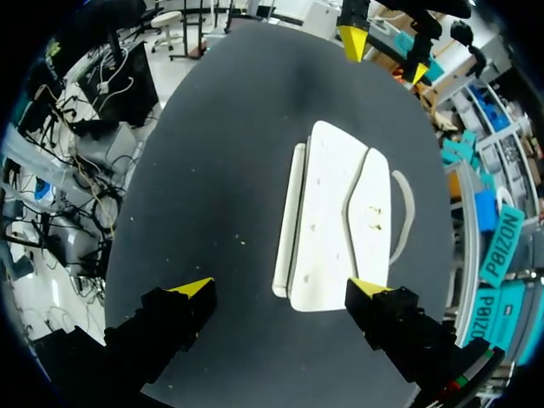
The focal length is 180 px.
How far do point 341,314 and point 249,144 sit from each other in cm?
26.0

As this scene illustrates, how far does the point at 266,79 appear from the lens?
0.28 m

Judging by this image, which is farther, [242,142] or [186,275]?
[242,142]

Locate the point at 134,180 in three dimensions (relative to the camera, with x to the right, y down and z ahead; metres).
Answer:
(-0.177, -0.033, 0.188)

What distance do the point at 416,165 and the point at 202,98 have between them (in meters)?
0.45

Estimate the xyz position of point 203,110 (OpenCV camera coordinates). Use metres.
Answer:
(-0.102, -0.138, 0.233)

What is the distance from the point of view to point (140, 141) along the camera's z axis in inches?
35.36

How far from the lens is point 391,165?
29.2 cm

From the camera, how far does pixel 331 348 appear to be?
187 mm

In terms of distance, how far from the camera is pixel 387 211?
0.641ft

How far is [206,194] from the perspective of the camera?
0.20m

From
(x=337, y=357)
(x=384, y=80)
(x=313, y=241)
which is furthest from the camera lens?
(x=384, y=80)

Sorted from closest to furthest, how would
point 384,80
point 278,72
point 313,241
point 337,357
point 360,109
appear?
1. point 313,241
2. point 337,357
3. point 278,72
4. point 360,109
5. point 384,80

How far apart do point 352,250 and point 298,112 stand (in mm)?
222

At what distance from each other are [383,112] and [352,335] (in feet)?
1.50

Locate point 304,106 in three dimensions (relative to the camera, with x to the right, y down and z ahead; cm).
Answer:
(5.3, -16.5, 27.5)

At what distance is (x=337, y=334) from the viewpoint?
0.20 meters

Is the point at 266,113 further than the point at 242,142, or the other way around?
the point at 266,113

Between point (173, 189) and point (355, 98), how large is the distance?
38.1 centimetres

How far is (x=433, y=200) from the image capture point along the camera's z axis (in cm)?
31.2

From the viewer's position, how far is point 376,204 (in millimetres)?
190

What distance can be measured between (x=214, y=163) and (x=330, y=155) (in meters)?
0.14

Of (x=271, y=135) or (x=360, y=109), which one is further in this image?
(x=360, y=109)
